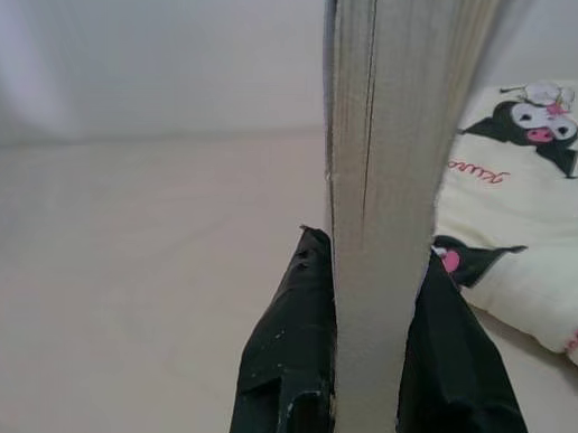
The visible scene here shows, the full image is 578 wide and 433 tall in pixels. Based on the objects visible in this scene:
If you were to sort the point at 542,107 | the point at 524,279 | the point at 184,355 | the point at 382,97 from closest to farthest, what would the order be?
the point at 382,97, the point at 524,279, the point at 184,355, the point at 542,107

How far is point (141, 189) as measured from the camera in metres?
0.910

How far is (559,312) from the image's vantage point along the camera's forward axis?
1.480 ft

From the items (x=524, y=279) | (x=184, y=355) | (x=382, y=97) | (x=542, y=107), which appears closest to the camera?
(x=382, y=97)

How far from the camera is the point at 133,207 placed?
2.851 ft

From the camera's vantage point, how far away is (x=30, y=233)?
0.855 m

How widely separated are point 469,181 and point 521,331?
0.252 meters

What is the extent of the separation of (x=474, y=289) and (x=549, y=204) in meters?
0.212

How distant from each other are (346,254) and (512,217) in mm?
622

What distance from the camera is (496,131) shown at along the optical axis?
2.607ft

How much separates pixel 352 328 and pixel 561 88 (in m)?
0.960

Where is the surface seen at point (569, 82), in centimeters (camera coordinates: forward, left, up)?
(84.8, -54.5, 26.1)

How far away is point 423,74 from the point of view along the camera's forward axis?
6.0cm

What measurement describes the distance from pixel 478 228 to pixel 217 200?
1.523 feet

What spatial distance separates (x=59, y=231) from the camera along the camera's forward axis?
849mm

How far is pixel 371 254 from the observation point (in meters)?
0.066

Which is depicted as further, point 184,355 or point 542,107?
point 542,107

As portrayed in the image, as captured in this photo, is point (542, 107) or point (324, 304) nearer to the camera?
point (324, 304)

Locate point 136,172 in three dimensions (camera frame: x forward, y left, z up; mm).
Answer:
(961, 320, 92)

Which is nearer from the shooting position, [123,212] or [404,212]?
[404,212]

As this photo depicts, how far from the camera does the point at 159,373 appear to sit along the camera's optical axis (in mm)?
578

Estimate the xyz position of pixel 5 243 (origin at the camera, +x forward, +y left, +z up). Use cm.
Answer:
(84.7, 51.6, -4.9)

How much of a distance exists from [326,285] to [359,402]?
2.0cm
